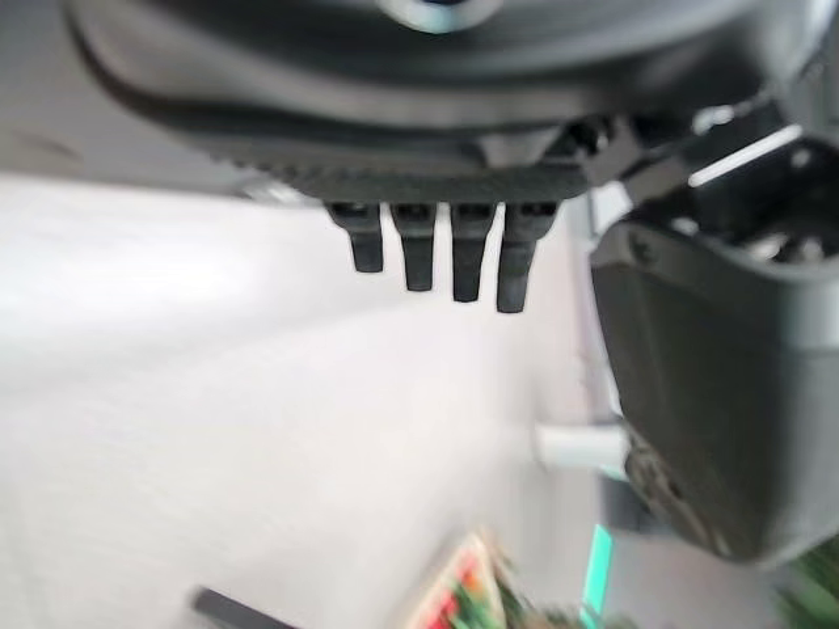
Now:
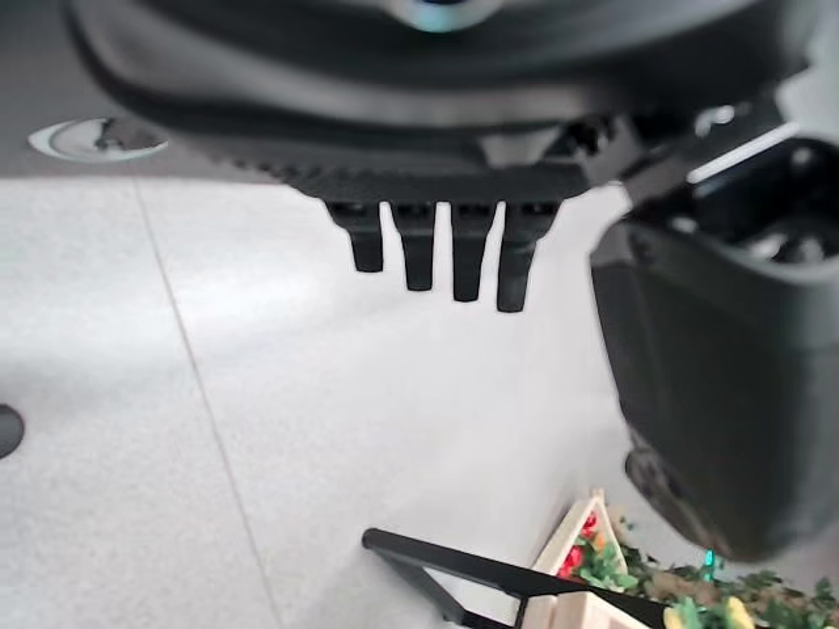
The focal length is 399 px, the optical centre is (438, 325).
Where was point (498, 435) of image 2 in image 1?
[380, 476]
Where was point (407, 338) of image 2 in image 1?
[284, 373]
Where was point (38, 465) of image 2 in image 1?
out of view
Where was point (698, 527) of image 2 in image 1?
on the gripper
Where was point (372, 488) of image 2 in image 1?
[212, 541]
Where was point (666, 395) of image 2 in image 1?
on the gripper
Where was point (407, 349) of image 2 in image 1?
[282, 384]
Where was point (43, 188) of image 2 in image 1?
out of view
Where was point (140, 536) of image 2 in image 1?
out of view
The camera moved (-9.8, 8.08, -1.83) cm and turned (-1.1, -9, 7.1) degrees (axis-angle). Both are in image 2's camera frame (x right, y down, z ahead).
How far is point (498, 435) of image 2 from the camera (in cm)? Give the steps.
Same point in image 1: (380, 476)
Lens distortion: small
Corrected for the turn = (380, 476) rotated by (1.1, 9, -7.1) degrees = (461, 468)
Parallax in x = 461 - 498 = -37 px
Pixels from centre = 461 - 438 = 23 px
Depth = (focal length * move right - pixels from centre * move ahead) / parallax = (399 * (-9.8) - 23 * (-1.83)) / (-37) = (-3910.2 - (-42.09)) / (-37) = -3868.11 / (-37) = 104.5 cm
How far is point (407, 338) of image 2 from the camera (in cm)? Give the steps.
Same point in image 1: (284, 373)
Lens distortion: small
Corrected for the turn = (284, 373) rotated by (1.1, 9, -7.1) degrees = (359, 377)
Parallax in x = 359 - 407 = -48 px
Pixels from centre = 359 - 438 = -79 px
Depth = (focal length * move right - pixels from centre * move ahead) / parallax = (399 * (-9.8) - (-79) * (-1.83)) / (-48) = (-3910.2 - 144.57) / (-48) = -4054.77 / (-48) = 84.5 cm
